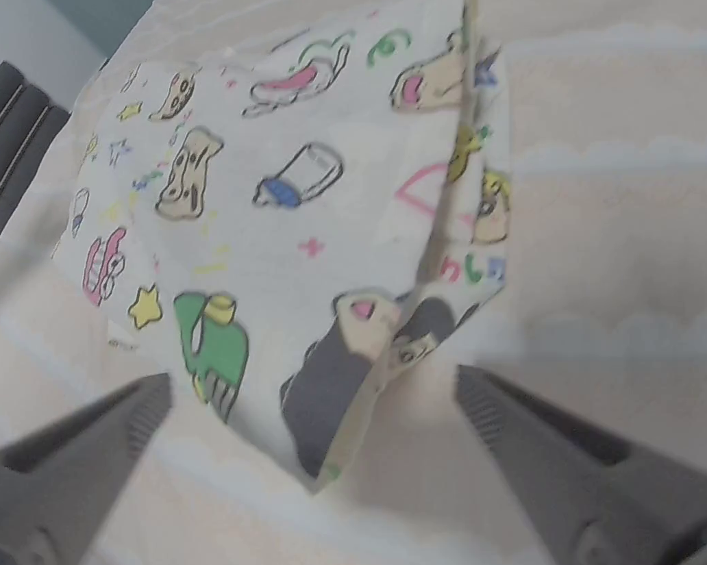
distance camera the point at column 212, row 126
0.151 metres
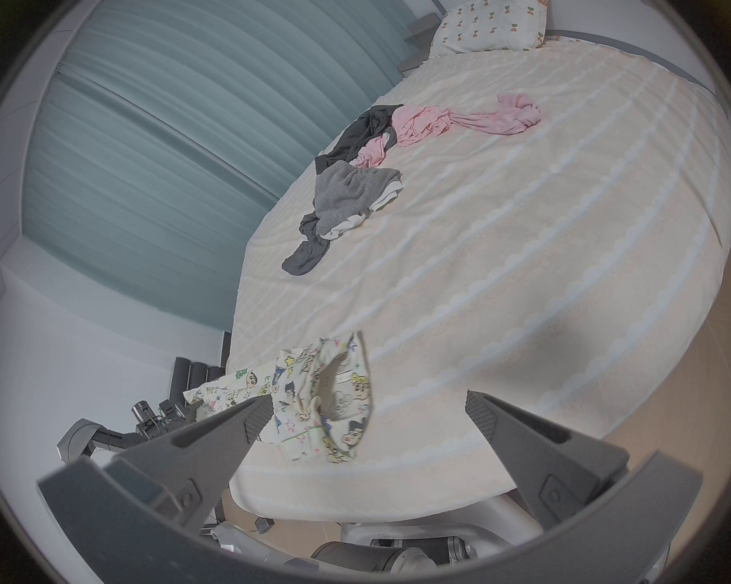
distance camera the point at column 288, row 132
1.115 metres
